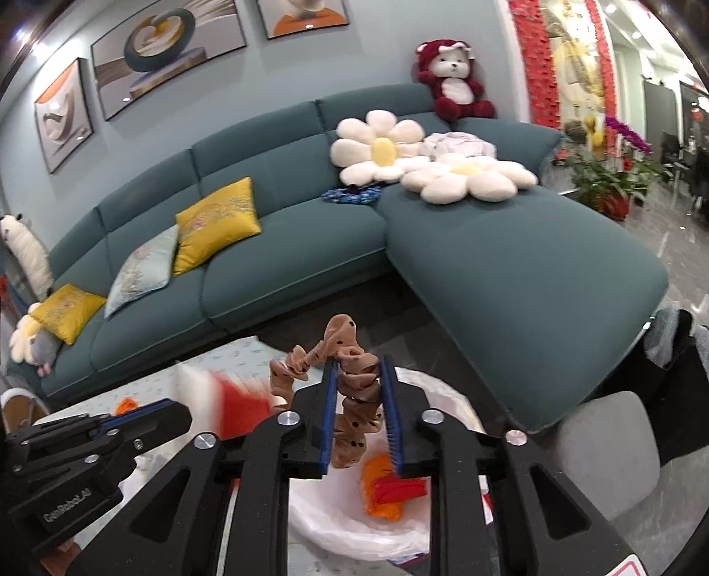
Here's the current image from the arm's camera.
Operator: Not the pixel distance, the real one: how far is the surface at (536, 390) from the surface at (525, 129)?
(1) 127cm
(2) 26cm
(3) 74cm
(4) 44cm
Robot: 1
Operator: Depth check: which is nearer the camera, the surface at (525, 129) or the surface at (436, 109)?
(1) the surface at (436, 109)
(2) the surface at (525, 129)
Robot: 2
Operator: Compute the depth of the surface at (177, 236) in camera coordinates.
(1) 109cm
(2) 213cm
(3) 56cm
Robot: 1
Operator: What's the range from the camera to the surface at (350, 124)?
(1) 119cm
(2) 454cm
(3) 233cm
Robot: 1
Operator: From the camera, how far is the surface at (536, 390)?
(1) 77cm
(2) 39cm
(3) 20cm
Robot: 2
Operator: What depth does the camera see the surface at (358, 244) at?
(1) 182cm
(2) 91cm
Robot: 2
